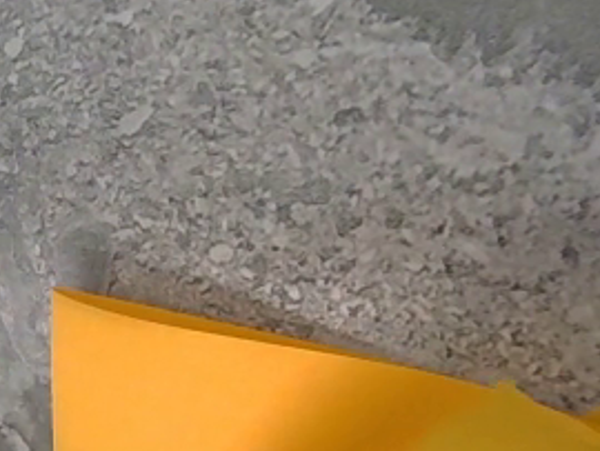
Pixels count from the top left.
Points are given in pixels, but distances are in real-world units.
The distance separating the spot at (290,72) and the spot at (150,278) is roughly 3 cm.
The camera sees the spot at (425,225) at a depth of 10 cm.
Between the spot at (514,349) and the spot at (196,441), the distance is 4 cm.
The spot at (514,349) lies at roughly 10 cm from the camera.
